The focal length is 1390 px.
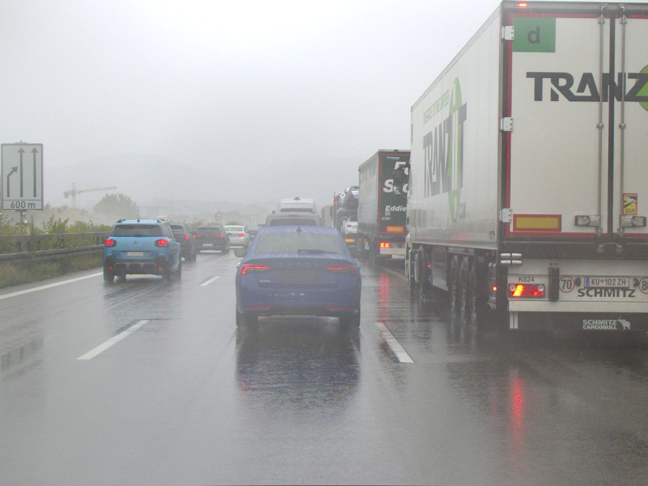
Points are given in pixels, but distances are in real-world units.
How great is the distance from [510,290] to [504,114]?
201cm

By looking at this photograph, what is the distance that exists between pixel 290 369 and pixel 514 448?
3.77 metres

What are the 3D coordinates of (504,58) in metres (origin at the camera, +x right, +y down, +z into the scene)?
(2.07, -2.10, 15.89)

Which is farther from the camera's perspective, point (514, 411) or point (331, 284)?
point (331, 284)

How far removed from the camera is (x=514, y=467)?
15919 mm

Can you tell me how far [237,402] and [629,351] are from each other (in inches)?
940

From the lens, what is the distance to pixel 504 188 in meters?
15.9

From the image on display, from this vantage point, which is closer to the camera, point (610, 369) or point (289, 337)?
point (289, 337)

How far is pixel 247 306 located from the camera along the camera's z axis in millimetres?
18594

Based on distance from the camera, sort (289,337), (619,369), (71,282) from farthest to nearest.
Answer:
(619,369) → (71,282) → (289,337)

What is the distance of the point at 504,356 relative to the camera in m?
15.9

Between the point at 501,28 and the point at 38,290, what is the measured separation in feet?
54.5

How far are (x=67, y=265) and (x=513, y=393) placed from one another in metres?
25.9

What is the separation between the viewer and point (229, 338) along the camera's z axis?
726 inches

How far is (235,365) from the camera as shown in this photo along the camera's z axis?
1838 cm

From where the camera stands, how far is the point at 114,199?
42.0 meters

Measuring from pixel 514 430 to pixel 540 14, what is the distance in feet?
15.6

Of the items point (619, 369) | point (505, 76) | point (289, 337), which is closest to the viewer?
point (505, 76)

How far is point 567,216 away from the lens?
52.4 feet

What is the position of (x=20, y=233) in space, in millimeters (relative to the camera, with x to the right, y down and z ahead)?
(-8058, -258, 36797)

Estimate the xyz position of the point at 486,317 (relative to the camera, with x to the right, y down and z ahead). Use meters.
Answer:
(1.85, 0.85, 15.87)

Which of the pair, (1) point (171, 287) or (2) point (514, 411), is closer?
(2) point (514, 411)

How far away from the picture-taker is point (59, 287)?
41.8 meters
